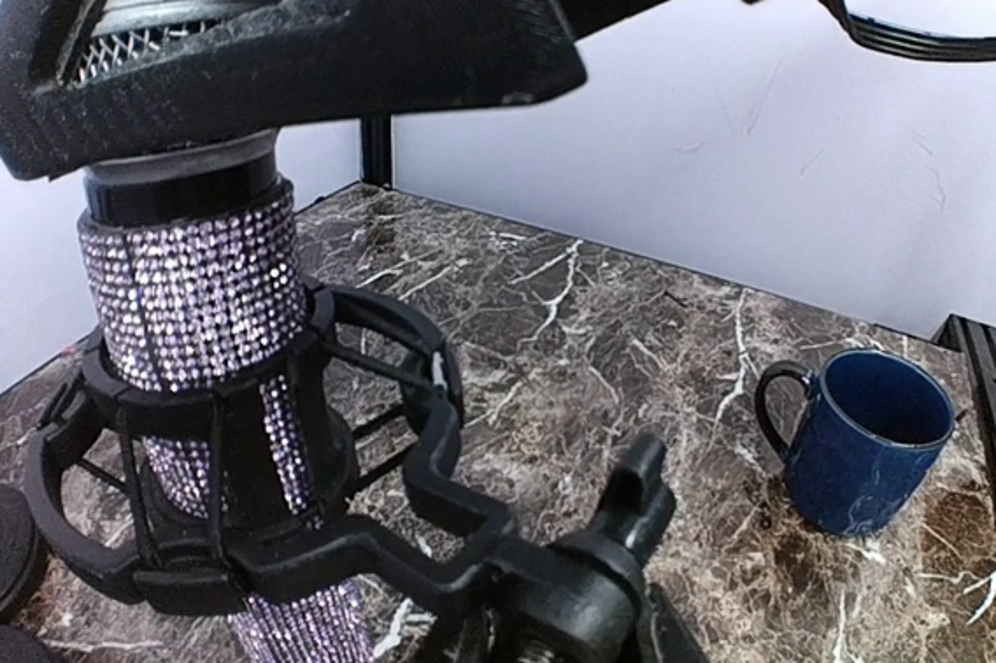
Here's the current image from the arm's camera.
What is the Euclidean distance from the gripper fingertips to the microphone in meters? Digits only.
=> 0.086
